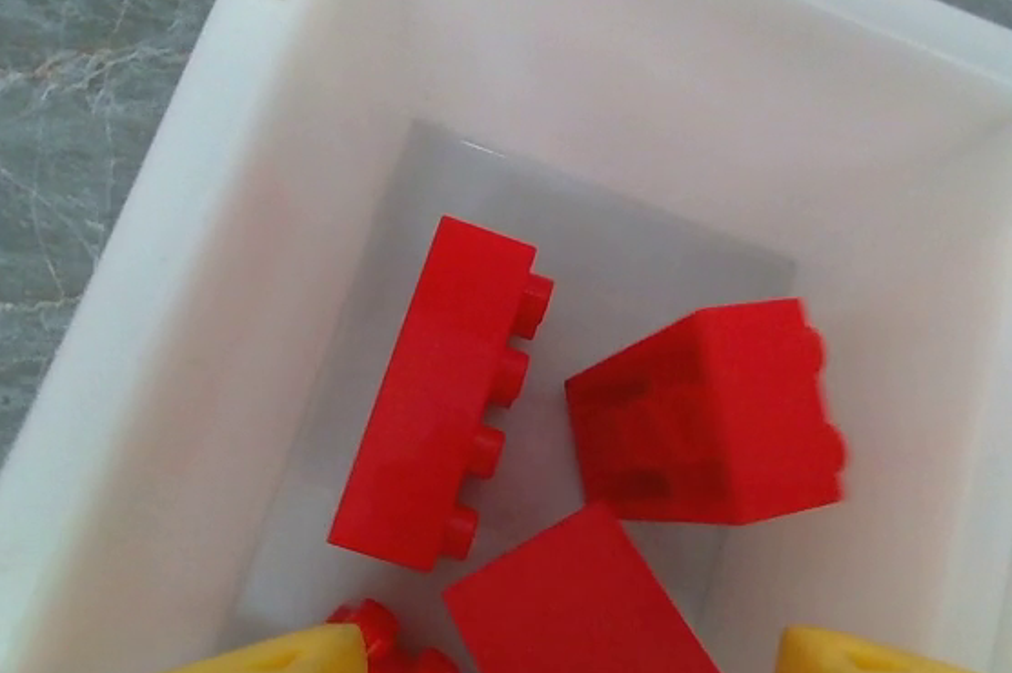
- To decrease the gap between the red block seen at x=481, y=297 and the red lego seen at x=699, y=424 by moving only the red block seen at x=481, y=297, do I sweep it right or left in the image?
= right
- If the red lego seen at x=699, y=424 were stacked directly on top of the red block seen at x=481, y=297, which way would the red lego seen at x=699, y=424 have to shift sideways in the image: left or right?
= left
